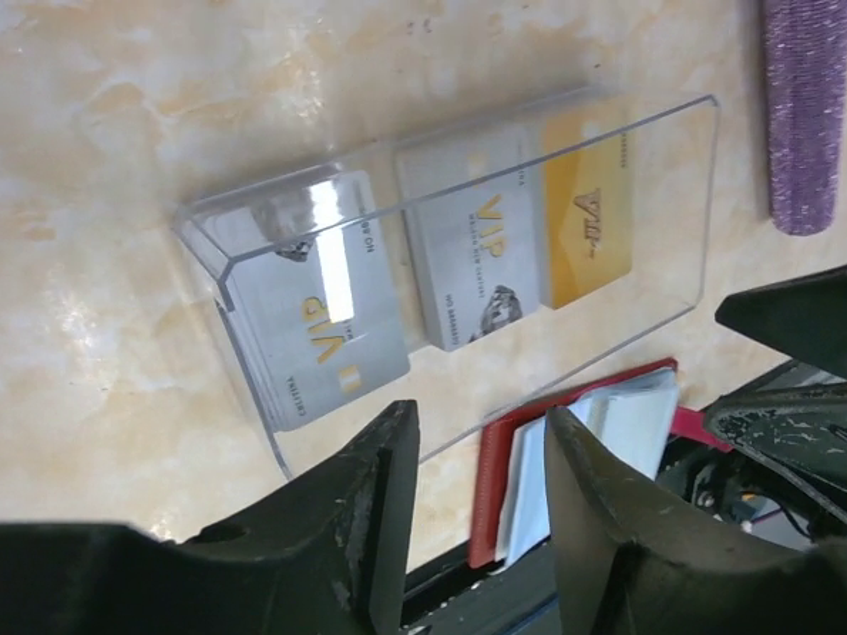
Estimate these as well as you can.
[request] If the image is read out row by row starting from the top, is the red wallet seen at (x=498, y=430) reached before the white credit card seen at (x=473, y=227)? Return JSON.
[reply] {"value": "no"}
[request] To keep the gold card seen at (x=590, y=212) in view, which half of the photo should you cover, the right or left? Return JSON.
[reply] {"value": "left"}
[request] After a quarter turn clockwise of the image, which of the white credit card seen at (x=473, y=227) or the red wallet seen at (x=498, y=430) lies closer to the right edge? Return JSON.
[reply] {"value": "the white credit card"}
